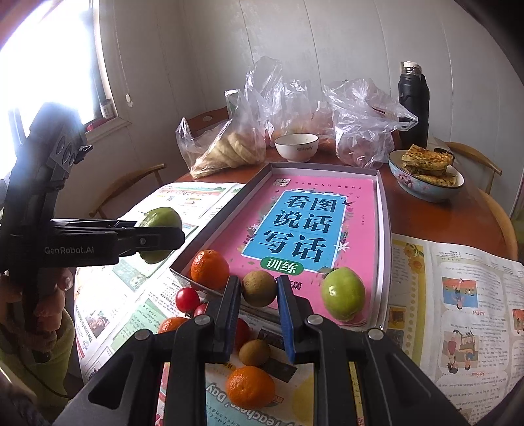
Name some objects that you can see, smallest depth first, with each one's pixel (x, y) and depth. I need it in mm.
1. red cherry tomato: [242, 334], 160 mm
2. red cherry tomato: [187, 299], 197 mm
3. newspaper: [110, 300], 232 mm
4. pink book: [302, 228], 273 mm
5. clear plastic bag: [364, 117], 342 mm
6. white bowl: [300, 147], 436 mm
7. clear plastic bag: [264, 87], 450 mm
8. clear plastic bag: [238, 141], 490 mm

